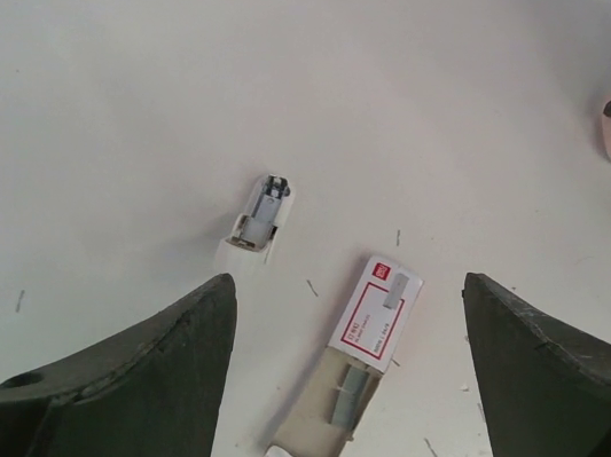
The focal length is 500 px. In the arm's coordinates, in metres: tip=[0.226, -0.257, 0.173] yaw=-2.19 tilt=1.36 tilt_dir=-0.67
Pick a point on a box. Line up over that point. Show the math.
Box: at (318, 428)
Going straight down, the gripper lands at: (288, 381)
Error right in the image ~ 0.019 m
Error up in the image ~ -0.026 m
Image right, in the arm's axes = (cos(yaw), sin(yaw)) = (cos(-2.19), sin(-2.19)) = (-0.580, -0.814)
Image up, in the arm's axes = (-sin(yaw), cos(yaw)) = (0.814, -0.580)
Move = error right * image right + error up * image up = 0.019 * (-0.580, -0.814) + (-0.026) * (0.814, -0.580) = (-0.032, 0.000) m
Target = tip + move = (0.226, -0.257) + (-0.032, 0.000) = (0.194, -0.257) m
Distance to move = sqrt((-0.032)**2 + 0.000**2) = 0.032 m
Already lined up (within 0.02 m)? 0.032 >= 0.02, so no
